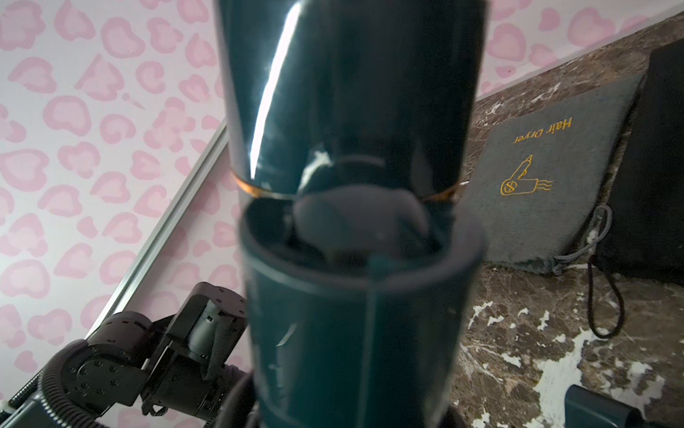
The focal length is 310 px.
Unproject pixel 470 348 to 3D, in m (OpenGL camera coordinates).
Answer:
(0.157, -0.153, -0.376)

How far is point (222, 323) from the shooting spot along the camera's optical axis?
0.323 metres

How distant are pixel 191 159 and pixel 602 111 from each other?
698 mm

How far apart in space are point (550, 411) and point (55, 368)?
46.1cm

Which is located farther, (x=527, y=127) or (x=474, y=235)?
(x=527, y=127)

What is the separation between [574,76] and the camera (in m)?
0.471

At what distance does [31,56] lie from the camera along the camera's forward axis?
1.894ft

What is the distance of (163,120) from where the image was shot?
656mm

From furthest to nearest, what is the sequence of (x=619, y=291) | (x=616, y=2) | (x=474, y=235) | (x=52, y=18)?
1. (x=52, y=18)
2. (x=616, y=2)
3. (x=619, y=291)
4. (x=474, y=235)

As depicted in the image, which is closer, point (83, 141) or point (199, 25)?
point (83, 141)

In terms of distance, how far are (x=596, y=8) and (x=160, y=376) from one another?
28.03 inches

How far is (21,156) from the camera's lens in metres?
0.574

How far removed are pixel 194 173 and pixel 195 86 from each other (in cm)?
17.5

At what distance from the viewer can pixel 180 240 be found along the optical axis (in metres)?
0.669

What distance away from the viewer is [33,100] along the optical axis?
57.9 cm

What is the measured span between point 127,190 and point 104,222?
0.235ft

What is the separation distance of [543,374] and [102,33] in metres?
0.860

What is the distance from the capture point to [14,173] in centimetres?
57.1

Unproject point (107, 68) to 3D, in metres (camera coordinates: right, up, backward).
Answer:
(-0.451, 0.259, -0.619)

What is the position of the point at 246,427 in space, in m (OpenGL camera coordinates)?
(-0.023, -0.048, -0.073)

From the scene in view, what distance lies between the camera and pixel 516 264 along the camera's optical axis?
14.58 inches

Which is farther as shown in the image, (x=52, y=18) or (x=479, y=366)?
(x=52, y=18)

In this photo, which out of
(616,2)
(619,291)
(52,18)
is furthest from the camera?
(52,18)
